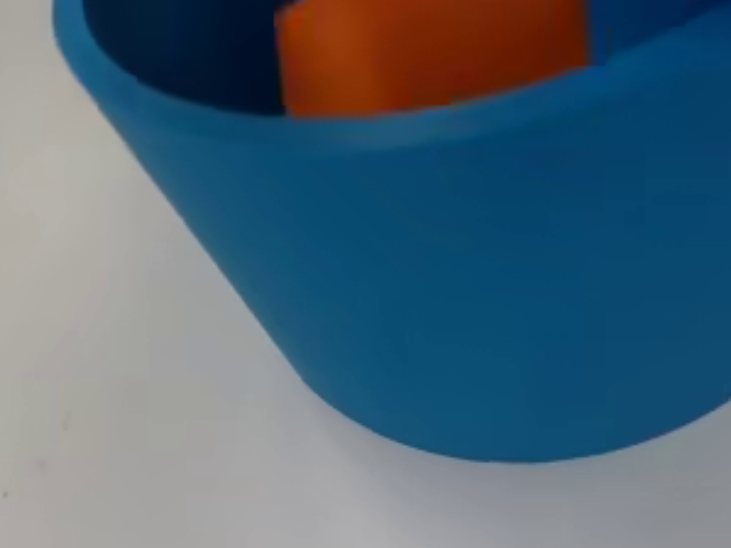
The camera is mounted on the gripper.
1. Range to the spot at x=248, y=407?
roughly 22 centimeters
2. From the camera, how far is the spot at x=125, y=275?
roughly 27 centimeters
3. From the camera, how far is the spot at x=30, y=106?
roughly 35 centimeters
4. Give the 3D distance separating the spot at x=248, y=407 and the spot at x=30, y=106.
roughly 21 centimeters
